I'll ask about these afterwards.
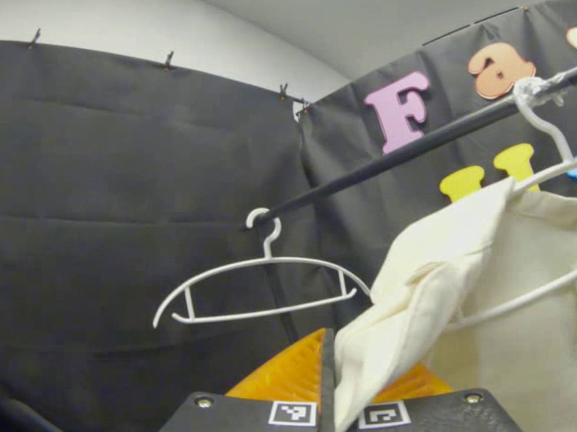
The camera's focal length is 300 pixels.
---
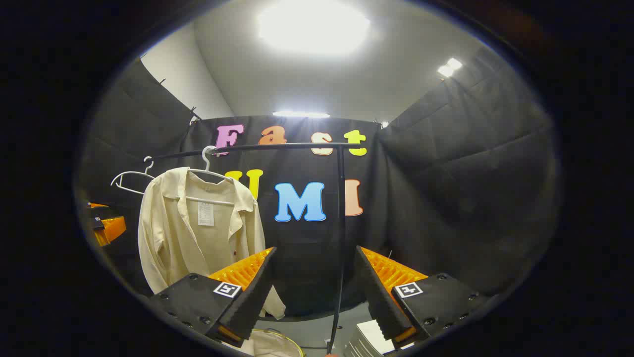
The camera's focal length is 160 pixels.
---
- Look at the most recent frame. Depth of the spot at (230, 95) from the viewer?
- The depth is 2.079 m.
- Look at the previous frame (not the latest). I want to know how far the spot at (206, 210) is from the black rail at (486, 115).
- That's roughly 0.907 m.
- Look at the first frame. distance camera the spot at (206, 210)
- Roughly 0.991 m.
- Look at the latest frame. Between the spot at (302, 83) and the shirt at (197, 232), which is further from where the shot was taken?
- That's the spot at (302, 83).
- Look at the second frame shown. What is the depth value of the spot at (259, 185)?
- It's roughly 1.056 m from the lens.
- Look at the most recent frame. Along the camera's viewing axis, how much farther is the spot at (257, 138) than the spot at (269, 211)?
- It's 0.164 m deeper.
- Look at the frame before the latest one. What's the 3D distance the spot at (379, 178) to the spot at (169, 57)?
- Around 1.130 m, point to point.
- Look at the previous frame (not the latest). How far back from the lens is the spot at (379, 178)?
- It's 1.120 m away.
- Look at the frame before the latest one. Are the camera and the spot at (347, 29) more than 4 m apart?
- No.
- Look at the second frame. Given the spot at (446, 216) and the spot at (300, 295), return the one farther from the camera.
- Farther: the spot at (300, 295)
